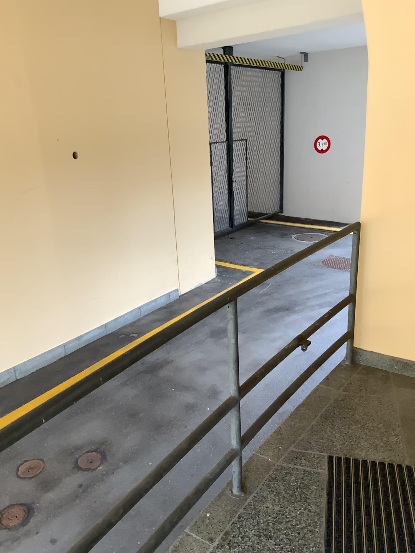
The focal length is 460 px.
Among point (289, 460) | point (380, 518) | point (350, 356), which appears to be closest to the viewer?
point (380, 518)

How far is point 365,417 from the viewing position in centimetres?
246

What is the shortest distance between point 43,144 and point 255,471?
3.83 metres

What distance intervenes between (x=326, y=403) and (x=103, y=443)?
1997 millimetres

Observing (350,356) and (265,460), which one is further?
(350,356)

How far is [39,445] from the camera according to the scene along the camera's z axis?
3.77m

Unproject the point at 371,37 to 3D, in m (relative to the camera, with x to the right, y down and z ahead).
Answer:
(0.88, -1.25, 2.46)

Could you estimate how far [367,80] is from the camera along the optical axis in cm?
255

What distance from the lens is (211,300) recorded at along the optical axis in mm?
1648

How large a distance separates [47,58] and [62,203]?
56.0 inches

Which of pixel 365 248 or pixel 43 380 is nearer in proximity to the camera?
pixel 365 248

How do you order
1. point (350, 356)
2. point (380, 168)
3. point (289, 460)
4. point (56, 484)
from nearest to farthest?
point (289, 460)
point (380, 168)
point (350, 356)
point (56, 484)

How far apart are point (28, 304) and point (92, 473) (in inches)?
80.6

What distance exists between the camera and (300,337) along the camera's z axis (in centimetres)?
238

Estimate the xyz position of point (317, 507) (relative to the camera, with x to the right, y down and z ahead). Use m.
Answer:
(0.46, 0.98, 1.89)

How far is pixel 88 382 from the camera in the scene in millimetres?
1190

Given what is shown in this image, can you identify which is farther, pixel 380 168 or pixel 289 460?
pixel 380 168

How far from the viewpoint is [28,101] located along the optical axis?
14.6 feet

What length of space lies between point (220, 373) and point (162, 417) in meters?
0.88

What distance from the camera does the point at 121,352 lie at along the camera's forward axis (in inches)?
49.9

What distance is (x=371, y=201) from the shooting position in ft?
8.89

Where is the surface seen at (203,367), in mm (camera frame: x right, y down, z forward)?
(-36, 1015, 4816)

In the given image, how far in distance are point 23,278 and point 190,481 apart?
2.77 m
